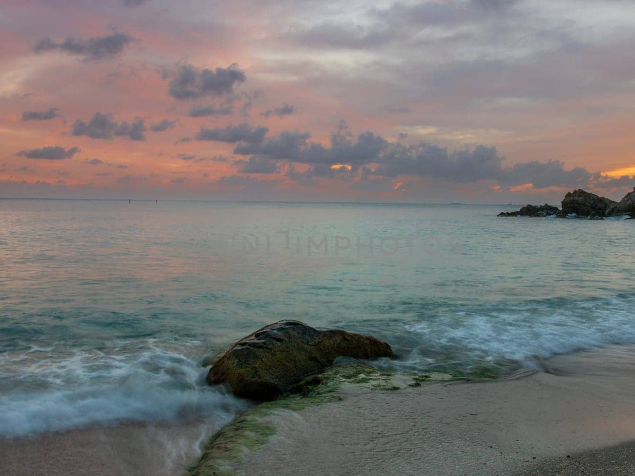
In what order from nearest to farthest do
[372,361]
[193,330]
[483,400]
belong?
[483,400]
[372,361]
[193,330]

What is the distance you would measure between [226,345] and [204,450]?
410 centimetres

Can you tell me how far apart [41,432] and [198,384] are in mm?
2072

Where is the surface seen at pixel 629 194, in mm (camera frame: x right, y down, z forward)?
(48913, -6745, 70667)

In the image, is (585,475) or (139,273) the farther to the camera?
(139,273)

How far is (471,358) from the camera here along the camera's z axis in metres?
7.94

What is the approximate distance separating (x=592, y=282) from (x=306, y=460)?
15.1 meters

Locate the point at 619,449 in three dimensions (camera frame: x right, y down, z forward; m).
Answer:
(2.80, 1.96, 4.15)

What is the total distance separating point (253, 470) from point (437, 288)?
38.4 feet

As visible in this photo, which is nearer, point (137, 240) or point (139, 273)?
point (139, 273)

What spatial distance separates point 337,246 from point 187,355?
20.9 meters

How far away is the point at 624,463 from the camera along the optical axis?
12.7 feet

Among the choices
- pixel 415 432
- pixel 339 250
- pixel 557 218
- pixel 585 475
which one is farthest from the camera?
pixel 557 218

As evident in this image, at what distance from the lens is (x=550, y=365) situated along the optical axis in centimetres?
754

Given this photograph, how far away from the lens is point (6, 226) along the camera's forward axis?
41867 millimetres

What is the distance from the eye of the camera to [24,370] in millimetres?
7296

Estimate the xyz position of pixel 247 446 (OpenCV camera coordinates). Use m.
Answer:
(-0.67, 2.02, 4.53)

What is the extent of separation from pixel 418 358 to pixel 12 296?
1116cm

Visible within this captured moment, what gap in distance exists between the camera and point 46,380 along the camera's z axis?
6.85 metres

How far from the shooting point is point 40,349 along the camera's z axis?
8475 millimetres

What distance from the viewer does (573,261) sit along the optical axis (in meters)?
21.6

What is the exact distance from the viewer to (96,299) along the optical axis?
41.8 feet

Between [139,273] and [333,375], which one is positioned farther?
[139,273]
